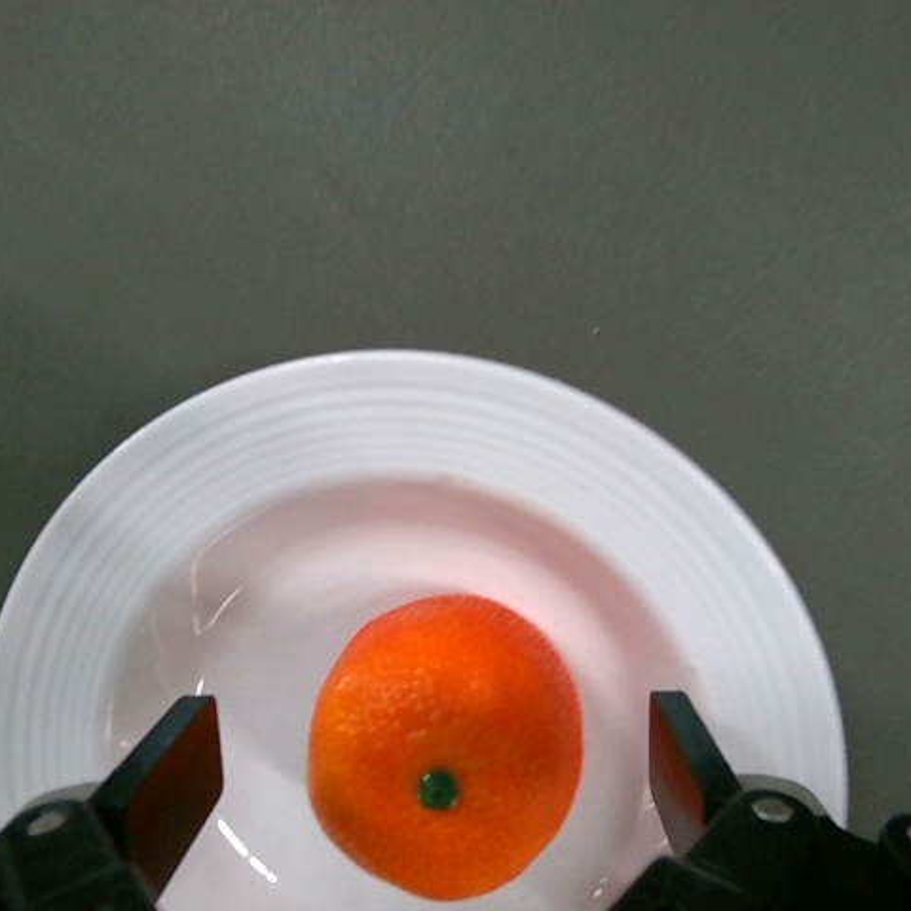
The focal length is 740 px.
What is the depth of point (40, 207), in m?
0.211
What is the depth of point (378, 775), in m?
0.156
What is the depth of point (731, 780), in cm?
11.6
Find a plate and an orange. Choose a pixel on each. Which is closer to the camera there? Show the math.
Plate: at (312, 494), depth ≈ 19.3 cm
Orange: at (446, 729), depth ≈ 15.6 cm
Compare the depths: 15.6 < 19.3
Closer to the camera: orange
